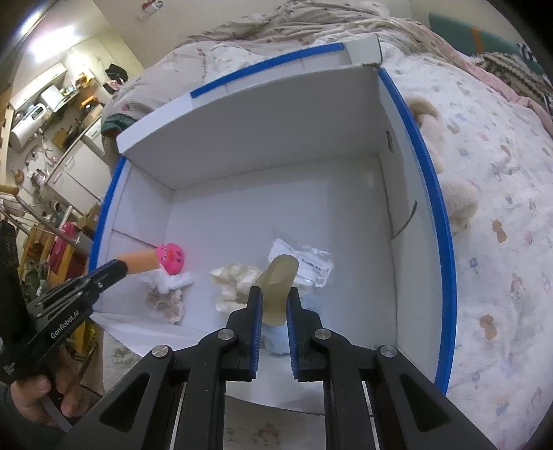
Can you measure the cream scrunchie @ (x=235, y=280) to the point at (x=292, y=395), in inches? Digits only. 4.0
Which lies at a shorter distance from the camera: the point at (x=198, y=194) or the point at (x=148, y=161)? point at (x=148, y=161)
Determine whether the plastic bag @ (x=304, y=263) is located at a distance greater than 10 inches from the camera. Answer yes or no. no
